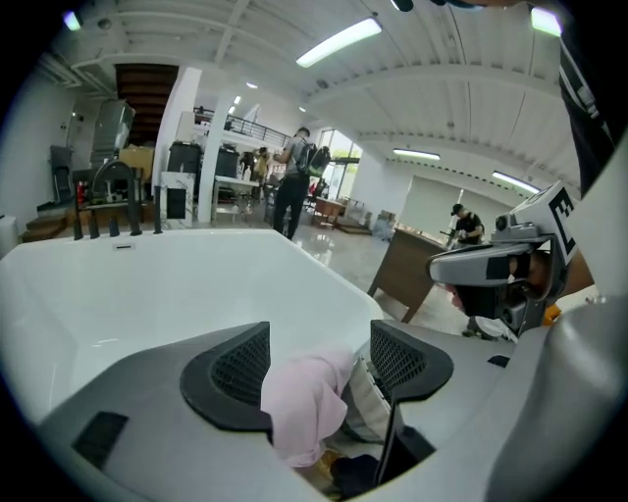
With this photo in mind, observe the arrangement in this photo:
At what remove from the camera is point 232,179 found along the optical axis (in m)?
2.135

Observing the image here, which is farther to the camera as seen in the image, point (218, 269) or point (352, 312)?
point (218, 269)

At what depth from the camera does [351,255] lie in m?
2.614

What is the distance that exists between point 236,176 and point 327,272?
9.911 ft

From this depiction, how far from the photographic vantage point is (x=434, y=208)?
4218 mm

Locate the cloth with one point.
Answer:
(306,402)

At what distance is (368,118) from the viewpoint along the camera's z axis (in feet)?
8.776

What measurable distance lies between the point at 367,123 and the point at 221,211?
381.4 cm

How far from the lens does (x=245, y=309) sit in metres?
0.713

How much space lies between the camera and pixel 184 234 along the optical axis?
0.509m

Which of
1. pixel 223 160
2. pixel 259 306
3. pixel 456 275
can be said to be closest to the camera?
pixel 456 275

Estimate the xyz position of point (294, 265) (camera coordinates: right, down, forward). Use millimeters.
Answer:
(-110, 67, 647)

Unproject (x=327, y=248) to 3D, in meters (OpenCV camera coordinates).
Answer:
(0.129, -0.026, 2.611)

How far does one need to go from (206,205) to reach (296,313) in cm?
261.0

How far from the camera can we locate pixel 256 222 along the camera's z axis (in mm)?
2927

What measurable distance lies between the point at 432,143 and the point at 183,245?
14.089ft

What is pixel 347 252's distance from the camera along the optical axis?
272.2cm

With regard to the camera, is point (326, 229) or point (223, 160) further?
point (326, 229)
